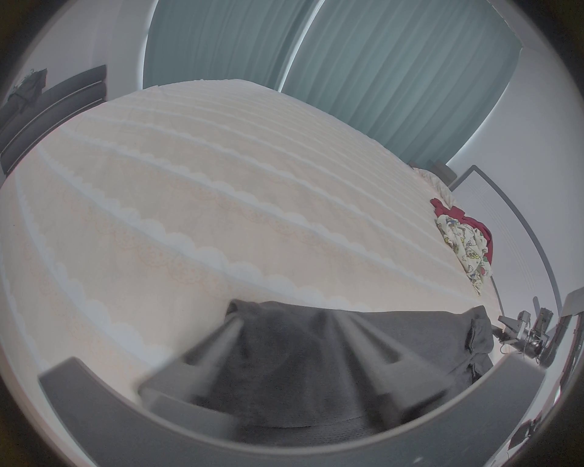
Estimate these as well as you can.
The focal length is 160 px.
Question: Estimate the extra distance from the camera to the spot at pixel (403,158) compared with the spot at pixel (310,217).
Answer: 112.4 centimeters

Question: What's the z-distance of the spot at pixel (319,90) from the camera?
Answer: 99.1 centimeters

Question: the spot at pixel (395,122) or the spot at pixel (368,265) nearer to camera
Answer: The spot at pixel (368,265)

